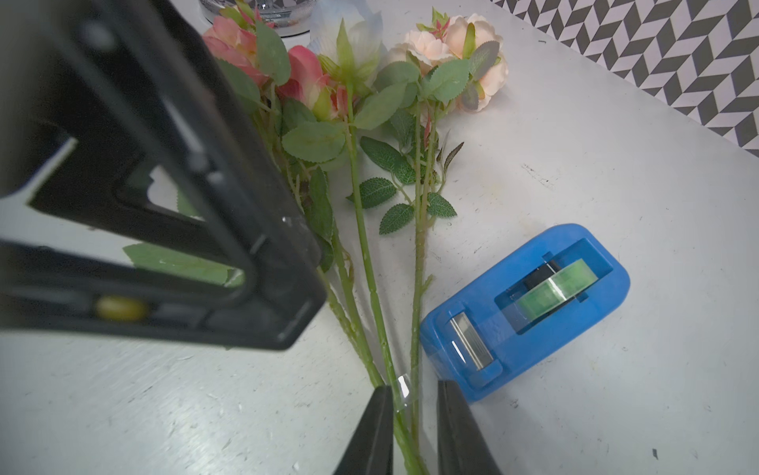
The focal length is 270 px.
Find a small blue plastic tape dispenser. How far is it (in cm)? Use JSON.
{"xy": [559, 284], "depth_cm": 14.3}
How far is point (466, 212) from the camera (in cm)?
22.8
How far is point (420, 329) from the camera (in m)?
0.164
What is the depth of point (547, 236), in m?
0.165
